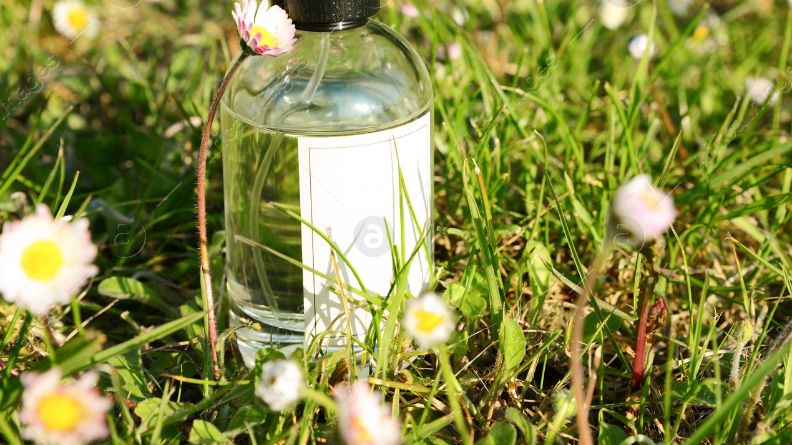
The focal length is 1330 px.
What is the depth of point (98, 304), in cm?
38.2
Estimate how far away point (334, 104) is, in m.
0.346
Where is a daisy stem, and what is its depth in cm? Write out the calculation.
Position in the image: (201, 211)
Opposite edges: (216, 378), (243, 52)
Size in the image = √((243 - 216)² + (378 - 52)²) = 327 px
Physical size ≈ 8.3 cm
Distance from the camera = focal length · physical size / size in the image = 1330 · 8.3 / 327 = 33.8 cm
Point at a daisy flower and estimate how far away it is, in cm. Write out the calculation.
Position in the image: (643, 209)
Opposite edges: (626, 184), (660, 234)
Size in the image = √((660 - 626)² + (234 - 184)²) = 60 px
Physical size ≈ 1.2 cm
Distance from the camera = focal length · physical size / size in the image = 1330 · 1.2 / 60 = 26.6 cm
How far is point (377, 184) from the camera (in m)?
0.342
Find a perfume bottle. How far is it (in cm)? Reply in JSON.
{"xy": [324, 145], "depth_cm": 33.4}
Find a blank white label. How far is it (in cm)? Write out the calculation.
Position in the image: (362, 220)
Opposite edges: (329, 345), (387, 130)
Size in the image = √((387 - 329)² + (345 - 130)²) = 223 px
Physical size ≈ 5.8 cm
Distance from the camera = focal length · physical size / size in the image = 1330 · 5.8 / 223 = 34.6 cm
